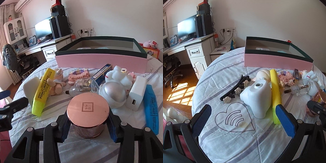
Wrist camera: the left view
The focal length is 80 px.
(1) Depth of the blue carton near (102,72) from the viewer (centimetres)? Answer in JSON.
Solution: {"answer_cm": 17.5}
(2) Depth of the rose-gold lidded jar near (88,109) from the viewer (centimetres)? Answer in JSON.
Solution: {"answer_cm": 8.5}
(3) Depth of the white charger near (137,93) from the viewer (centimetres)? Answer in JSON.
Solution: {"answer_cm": 9.7}
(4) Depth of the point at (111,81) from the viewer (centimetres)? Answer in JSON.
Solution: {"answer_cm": 12.7}
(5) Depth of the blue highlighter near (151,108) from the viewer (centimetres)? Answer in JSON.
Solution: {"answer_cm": 9.2}
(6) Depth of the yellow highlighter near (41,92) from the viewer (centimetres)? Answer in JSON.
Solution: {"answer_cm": 15.0}
